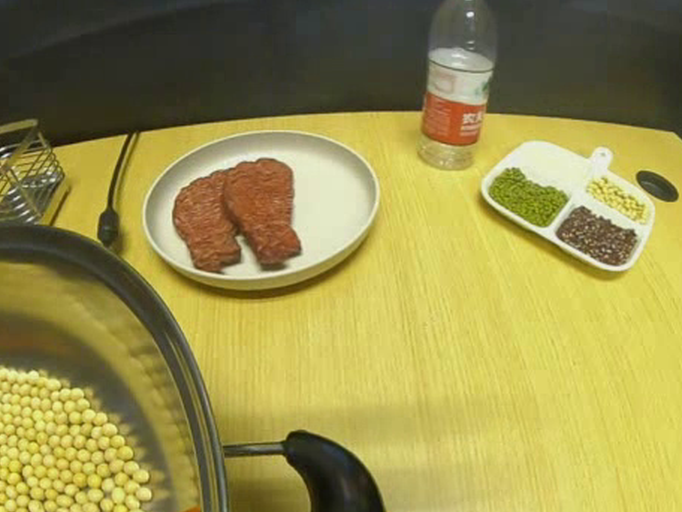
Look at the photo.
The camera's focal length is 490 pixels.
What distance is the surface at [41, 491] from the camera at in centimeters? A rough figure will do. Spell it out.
fifteen centimetres
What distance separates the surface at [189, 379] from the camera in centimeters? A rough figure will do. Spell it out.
twelve centimetres
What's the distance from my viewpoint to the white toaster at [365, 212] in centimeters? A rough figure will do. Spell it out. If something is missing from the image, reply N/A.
N/A
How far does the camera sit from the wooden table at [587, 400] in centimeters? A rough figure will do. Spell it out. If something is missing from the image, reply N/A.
twenty-nine centimetres
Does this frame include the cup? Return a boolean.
false
